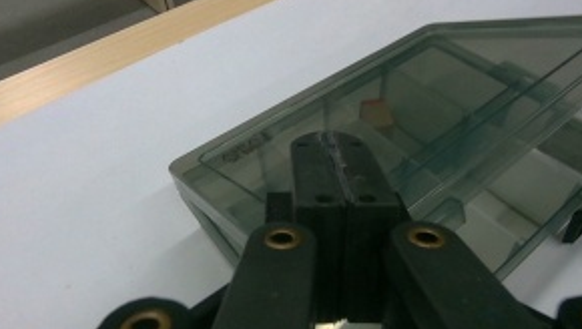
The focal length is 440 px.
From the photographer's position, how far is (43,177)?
11.01 inches

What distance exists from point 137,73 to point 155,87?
0.027 metres

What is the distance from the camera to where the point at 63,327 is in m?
0.214

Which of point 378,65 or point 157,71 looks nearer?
point 378,65

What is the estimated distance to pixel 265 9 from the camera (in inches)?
16.12

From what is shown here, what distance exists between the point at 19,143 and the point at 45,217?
0.256 feet

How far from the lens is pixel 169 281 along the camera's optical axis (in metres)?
0.227

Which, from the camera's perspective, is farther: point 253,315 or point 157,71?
point 157,71

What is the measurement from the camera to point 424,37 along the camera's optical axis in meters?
0.281

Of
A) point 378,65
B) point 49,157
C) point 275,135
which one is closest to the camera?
point 275,135

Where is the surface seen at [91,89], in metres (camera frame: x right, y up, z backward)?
(-0.157, 0.059, -0.338)

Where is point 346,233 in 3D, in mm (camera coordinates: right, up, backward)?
(10, -12, -77)

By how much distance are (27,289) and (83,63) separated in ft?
0.801

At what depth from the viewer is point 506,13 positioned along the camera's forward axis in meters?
0.387

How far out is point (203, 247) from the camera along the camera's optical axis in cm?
23.9

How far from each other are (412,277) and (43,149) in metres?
0.301

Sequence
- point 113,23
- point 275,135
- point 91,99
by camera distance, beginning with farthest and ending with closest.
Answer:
point 113,23
point 91,99
point 275,135

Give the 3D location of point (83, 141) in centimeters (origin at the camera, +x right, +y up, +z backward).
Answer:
(-14.4, 1.6, -29.9)

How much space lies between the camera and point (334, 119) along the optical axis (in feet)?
0.803

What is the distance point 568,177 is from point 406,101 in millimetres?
89

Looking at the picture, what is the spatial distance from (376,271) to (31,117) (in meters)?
0.323

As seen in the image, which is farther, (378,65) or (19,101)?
(19,101)

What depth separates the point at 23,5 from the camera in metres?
1.884
